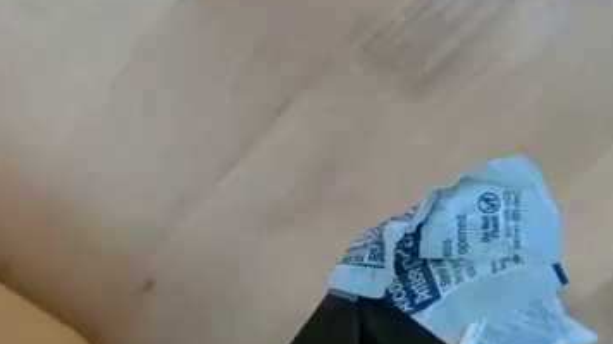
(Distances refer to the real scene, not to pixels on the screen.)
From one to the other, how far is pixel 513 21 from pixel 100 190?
0.467 ft

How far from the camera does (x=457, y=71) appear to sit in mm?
180

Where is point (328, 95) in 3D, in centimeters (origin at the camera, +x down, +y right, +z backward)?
(-2.4, 0.7, -17.9)

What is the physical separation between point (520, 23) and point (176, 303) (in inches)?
5.95

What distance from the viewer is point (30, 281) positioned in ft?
0.64

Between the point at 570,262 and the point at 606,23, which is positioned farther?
the point at 570,262

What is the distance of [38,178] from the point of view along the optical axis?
0.595 ft

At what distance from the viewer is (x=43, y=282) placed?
0.20 metres

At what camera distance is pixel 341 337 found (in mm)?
81

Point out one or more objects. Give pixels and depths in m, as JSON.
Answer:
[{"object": "crumpled white packet", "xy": [476, 241], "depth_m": 0.110}]

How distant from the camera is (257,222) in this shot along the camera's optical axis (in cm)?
19.4

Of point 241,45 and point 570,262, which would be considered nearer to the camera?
point 241,45

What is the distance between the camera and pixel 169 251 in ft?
0.64

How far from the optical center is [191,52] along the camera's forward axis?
0.17 m

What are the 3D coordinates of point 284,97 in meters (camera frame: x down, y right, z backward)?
(-0.023, -0.007, -0.178)

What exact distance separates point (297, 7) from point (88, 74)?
0.217ft

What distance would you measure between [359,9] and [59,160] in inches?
4.17
